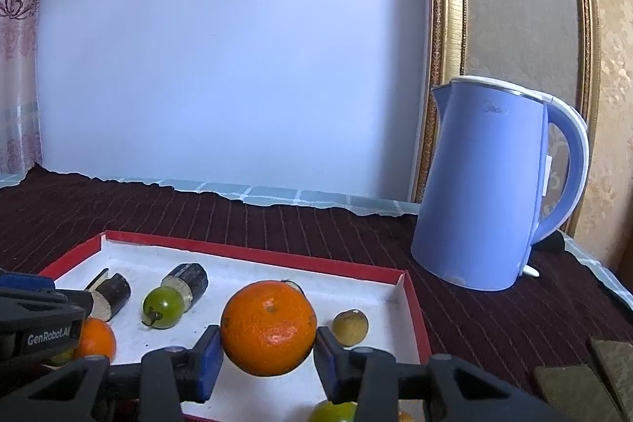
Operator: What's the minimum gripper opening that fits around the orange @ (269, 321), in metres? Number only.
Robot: 0.036
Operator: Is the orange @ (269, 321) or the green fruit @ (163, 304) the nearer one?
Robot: orange
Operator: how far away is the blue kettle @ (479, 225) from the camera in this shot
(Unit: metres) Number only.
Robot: 0.343
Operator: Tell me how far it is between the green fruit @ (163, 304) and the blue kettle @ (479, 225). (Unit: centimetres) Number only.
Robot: 32.4
